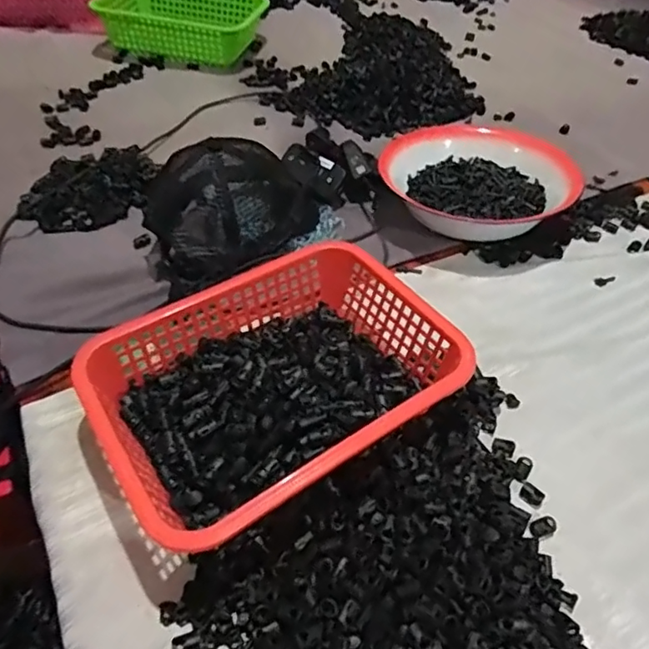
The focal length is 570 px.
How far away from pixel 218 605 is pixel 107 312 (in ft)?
1.106

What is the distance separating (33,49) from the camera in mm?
1032

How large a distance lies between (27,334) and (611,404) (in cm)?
60.2

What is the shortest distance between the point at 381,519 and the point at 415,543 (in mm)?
30

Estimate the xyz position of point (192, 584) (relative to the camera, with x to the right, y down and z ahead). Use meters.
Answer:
(-0.099, 0.194, 0.425)

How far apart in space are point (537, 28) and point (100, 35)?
3.094 ft

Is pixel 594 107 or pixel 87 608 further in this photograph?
pixel 594 107

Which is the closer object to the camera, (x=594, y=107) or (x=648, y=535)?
(x=648, y=535)

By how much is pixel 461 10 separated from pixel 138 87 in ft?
2.787

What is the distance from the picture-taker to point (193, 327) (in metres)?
0.537

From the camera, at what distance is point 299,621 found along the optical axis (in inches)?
15.34

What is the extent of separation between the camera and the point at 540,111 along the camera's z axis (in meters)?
1.030

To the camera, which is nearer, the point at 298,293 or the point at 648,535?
the point at 648,535

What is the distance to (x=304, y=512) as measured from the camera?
449 mm

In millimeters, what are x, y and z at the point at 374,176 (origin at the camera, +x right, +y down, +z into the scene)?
(68, -198, 762)

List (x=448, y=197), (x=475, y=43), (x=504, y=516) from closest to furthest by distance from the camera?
(x=504, y=516), (x=448, y=197), (x=475, y=43)

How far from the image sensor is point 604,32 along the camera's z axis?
4.182 ft

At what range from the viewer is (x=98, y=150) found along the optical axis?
33.02 inches

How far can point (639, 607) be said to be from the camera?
435 millimetres

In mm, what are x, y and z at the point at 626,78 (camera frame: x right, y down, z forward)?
(601, -490, 1135)

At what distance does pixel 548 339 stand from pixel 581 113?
61.7 centimetres

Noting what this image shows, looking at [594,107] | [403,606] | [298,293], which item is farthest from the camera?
[594,107]

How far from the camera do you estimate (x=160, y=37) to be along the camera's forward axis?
1.026 m
